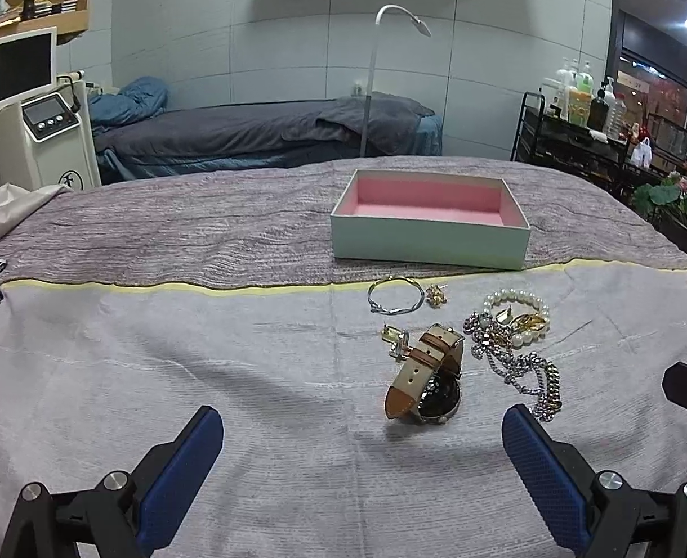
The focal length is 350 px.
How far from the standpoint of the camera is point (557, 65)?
3.640 ft

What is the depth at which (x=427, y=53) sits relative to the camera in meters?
1.312

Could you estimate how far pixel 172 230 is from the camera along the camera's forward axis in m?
0.421

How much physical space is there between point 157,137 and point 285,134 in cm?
62.0

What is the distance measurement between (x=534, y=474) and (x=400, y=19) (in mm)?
1738

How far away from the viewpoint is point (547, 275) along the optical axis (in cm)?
30.8

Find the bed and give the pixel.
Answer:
[136, 372]

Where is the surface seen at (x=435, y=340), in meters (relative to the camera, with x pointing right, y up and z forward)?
(0.048, -0.032, 0.175)

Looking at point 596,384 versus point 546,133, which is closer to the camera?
point 596,384

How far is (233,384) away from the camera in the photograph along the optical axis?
21.3 cm

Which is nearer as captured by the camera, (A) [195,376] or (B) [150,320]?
(A) [195,376]

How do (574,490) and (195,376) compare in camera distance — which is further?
(195,376)

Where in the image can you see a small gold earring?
(436, 295)

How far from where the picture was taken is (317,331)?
0.874 feet

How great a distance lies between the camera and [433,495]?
0.505ft

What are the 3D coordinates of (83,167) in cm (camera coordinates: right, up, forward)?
(-95.2, 42.9, 95.3)

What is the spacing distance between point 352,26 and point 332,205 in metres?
1.416

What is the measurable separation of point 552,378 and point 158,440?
269 millimetres

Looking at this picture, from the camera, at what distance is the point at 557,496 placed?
6.1 cm
